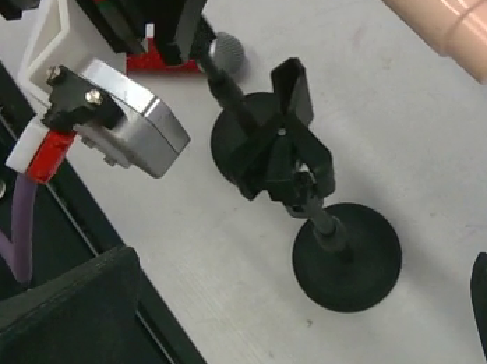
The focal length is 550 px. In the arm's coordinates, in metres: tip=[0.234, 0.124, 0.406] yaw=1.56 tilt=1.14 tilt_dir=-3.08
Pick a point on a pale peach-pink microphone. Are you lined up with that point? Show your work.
Pale peach-pink microphone: pixel (452, 9)
Going straight down, the gripper lands at: (373, 324)
Gap right in the picture: about 0.048 m
Gap up in the picture: about 0.095 m
Picture right, in the arm's axes = (cos(yaw), sin(yaw)) = (cos(1.56), sin(1.56)) = (0.011, 1.000)
Picture up, in the arm's axes = (-sin(yaw), cos(yaw)) = (-1.000, 0.011)
Move = gap right * picture right + gap up * picture up = 0.048 * (0.011, 1.000) + 0.095 * (-1.000, 0.011) = (-0.094, 0.049) m
Goal = tip + move = (0.234, 0.124) + (-0.094, 0.049) = (0.140, 0.173) m
Length of the move = sqrt((-0.094)^2 + 0.049^2) = 0.106 m
Lined up (within 0.02 m)? 0.106 >= 0.02, so no
